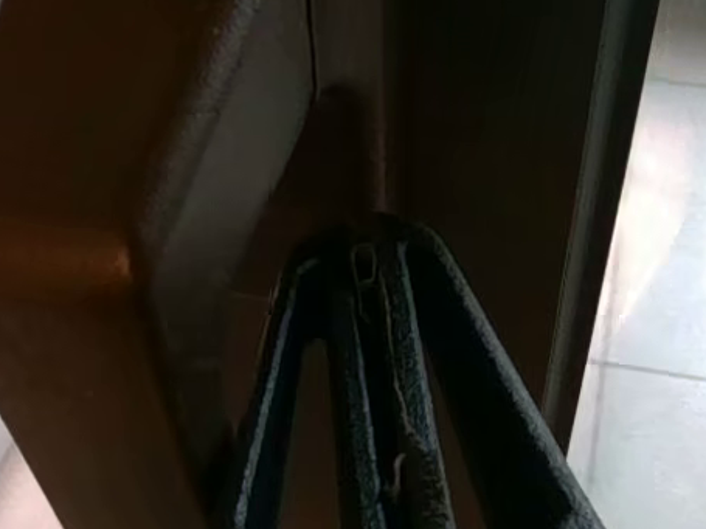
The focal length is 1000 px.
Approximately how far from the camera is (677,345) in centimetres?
126.6

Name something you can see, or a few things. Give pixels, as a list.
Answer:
- bar handle (117,183)
- post (503,30)

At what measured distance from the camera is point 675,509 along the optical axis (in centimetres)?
114.1

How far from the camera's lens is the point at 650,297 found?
1.314m

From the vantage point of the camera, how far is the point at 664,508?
1142 mm

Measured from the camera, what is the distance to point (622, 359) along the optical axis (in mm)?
1262

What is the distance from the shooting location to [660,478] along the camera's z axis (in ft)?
3.816

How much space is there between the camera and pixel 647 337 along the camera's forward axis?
1.279 metres
